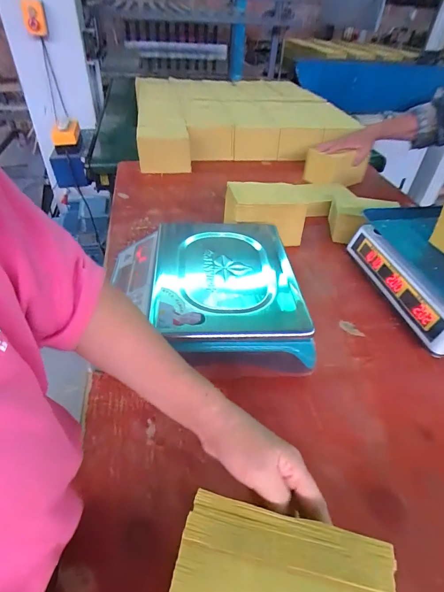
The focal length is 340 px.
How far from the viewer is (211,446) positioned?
1.075ft

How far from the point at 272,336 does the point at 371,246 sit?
37.1 cm

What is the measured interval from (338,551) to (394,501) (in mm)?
186

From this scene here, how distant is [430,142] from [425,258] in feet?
2.152

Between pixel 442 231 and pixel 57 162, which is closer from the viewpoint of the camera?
pixel 442 231

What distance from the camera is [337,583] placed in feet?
0.824

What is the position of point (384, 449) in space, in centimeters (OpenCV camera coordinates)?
(21.6, 20.4, 45.4)

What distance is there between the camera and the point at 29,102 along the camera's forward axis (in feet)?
4.616

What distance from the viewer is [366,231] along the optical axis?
0.724 metres

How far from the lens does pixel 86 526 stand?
36.2 centimetres

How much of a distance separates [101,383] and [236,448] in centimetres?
26.8

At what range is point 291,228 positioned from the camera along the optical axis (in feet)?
2.589

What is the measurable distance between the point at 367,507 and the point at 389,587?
0.152m

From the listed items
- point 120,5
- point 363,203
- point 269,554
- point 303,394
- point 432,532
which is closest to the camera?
point 269,554

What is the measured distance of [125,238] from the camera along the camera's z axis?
0.780 metres

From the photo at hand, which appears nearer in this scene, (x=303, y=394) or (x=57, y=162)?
(x=303, y=394)

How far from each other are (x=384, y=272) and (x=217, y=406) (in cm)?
50.1

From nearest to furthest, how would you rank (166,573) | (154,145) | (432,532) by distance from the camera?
(166,573), (432,532), (154,145)

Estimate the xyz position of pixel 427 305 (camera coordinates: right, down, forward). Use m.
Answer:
(0.350, 0.017, 0.581)

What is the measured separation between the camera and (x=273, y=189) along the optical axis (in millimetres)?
825

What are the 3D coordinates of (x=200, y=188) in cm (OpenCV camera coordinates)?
(-6.3, -32.2, 102.5)

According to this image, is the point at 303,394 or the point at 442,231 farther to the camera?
the point at 442,231

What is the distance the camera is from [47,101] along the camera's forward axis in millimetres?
1404
